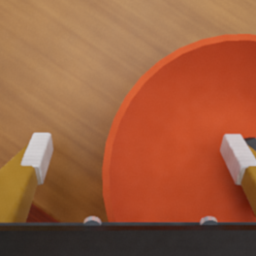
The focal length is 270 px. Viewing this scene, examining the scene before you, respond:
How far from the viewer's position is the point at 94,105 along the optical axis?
15.3 cm

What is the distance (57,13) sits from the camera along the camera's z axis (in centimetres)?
15.1

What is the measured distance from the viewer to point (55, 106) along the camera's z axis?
0.499ft

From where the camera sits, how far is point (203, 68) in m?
0.136

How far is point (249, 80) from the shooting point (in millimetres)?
143
